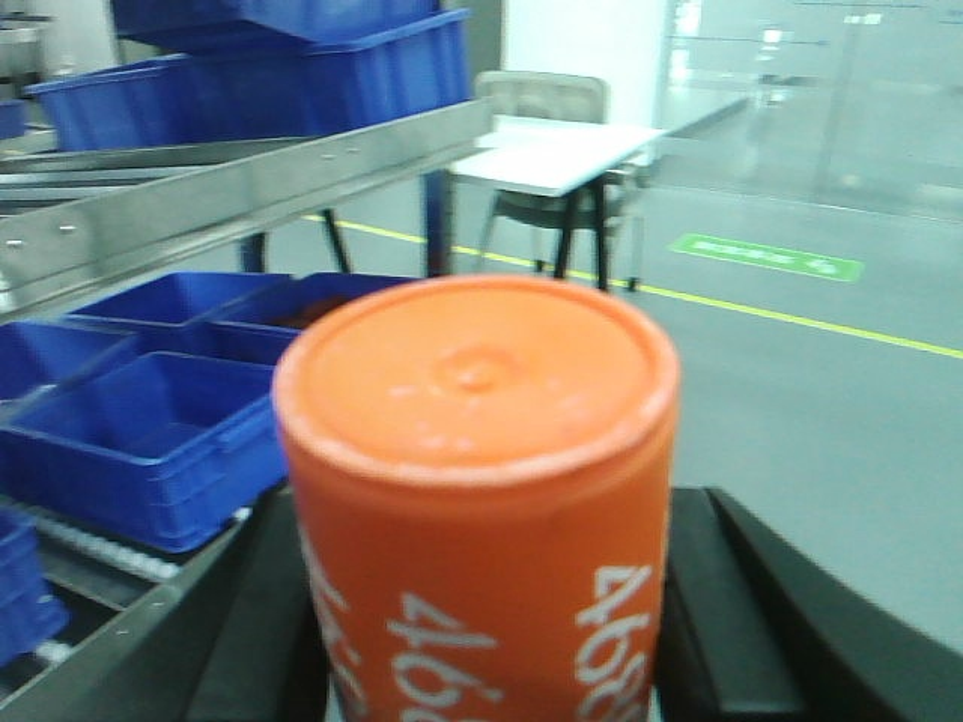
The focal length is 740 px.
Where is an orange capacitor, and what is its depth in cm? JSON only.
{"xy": [480, 452], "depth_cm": 7.2}
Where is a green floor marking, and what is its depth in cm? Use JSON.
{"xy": [766, 257], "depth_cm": 420.7}
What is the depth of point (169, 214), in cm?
89.3
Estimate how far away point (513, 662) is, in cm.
7.9
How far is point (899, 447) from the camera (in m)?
2.52
